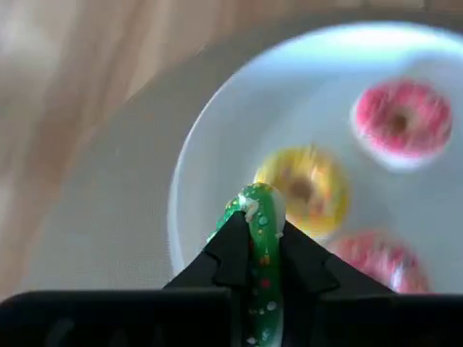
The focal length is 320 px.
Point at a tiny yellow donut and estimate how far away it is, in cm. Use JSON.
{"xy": [303, 191], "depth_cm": 15.0}
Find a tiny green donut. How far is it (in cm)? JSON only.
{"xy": [260, 219], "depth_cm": 9.2}
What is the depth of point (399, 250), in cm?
13.8
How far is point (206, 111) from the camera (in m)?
0.164
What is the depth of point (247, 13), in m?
0.220
